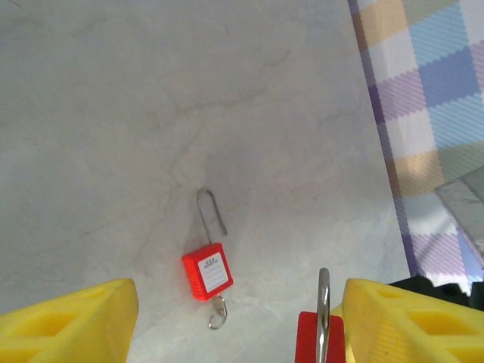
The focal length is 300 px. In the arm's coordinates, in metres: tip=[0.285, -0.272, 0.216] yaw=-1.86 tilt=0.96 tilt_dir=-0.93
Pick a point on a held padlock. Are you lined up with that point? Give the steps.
Held padlock: at (321, 336)
Going straight down, the gripper lands at: (81, 275)
Gap right in the image ≈ 0.059 m
Gap up in the image ≈ -0.024 m
Image right, in the arm's axes = (cos(yaw), sin(yaw)) = (cos(-1.86), sin(-1.86)) = (-0.285, -0.958)
Image up, in the arm's axes = (-sin(yaw), cos(yaw)) = (0.958, -0.285)
Move = gap right × image right + gap up × image up = 0.059 × (-0.285, -0.958) + (-0.024) × (0.958, -0.285) = (-0.040, -0.050) m
Target = tip + move = (0.285, -0.272) + (-0.040, -0.050) = (0.245, -0.322) m
Length of the move = √((-0.040)² + (-0.050)²) = 0.064 m
Lined up (within 0.02 m)? 0.064 ≥ 0.02, so no
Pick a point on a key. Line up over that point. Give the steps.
Key: at (218, 311)
Going straight down, the gripper lands at: (81, 275)
Gap right in the image ≈ 0.134 m
Gap up in the image ≈ -0.040 m
Image right, in the arm's axes = (cos(yaw), sin(yaw)) = (cos(-1.86), sin(-1.86)) = (-0.285, -0.958)
Image up, in the arm's axes = (-sin(yaw), cos(yaw)) = (0.958, -0.285)
Move = gap right × image right + gap up × image up = 0.134 × (-0.285, -0.958) + (-0.040) × (0.958, -0.285) = (-0.077, -0.117) m
Target = tip + move = (0.285, -0.272) + (-0.077, -0.117) = (0.208, -0.389) m
Length of the move = √((-0.077)² + (-0.117)²) = 0.140 m
Lined up to begin with (within 0.02 m)? 0.140 ≥ 0.02, so no
